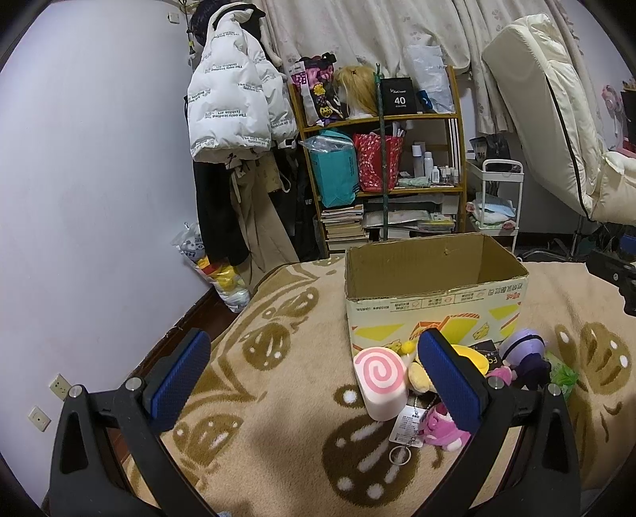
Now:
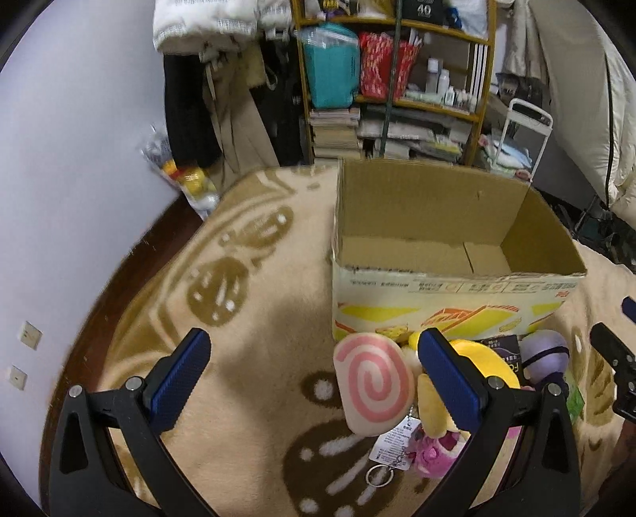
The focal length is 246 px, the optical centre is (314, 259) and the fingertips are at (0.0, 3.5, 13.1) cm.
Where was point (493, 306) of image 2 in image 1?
[455, 315]
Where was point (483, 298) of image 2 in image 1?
[442, 310]
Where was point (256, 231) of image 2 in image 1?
[291, 306]
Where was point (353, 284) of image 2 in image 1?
[358, 311]
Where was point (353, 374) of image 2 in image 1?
[366, 369]
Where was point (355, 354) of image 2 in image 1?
[367, 358]
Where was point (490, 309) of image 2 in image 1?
[454, 318]
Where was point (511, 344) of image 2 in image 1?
[489, 347]
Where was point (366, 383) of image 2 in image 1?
[374, 372]
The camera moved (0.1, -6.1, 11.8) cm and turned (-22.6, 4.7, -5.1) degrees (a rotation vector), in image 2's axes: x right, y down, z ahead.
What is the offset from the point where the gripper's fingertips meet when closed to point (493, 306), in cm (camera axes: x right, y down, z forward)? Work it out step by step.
Same point in image 1: (455, 315)
Lens distortion: too large to triangulate
Depth ~ 15.5 cm
Right of the camera ~ 14.3 cm
Down from the camera ~ 3.7 cm
Offset = (right, down, depth) - fingertips = (14.3, 3.7, 15.5) - (0.0, 3.5, 13.1) = (14.3, 0.2, 2.4) cm
Would closing now pinch that exact spot? no
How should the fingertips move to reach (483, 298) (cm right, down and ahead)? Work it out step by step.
Same point in image 1: (442, 310)
Lens distortion: significant, but it mostly cancels in the depth
With the camera's turn undone = (442, 310) rotated by (22.6, -4.7, 5.1) degrees = (416, 222)
Parallax in y = 222 - 298 = -76 px
Pixels from centre = 222 - 259 = -37 px
Depth = (focal length * move down - pixels from centre * move ahead) / parallax = (246 * (-6.1) - (-37) * 11.8) / (-76) = (-1500.6 - (-436.6)) / (-76) = -1064 / (-76) = 14.0 cm
Right of the camera ~ 11.7 cm
Down from the camera ~ 2.7 cm
Offset = (right, down, depth) - fingertips = (11.7, 2.7, 14.0) - (0.0, 3.5, 13.1) = (11.7, -0.8, 0.9) cm
Would closing now pinch that exact spot? no
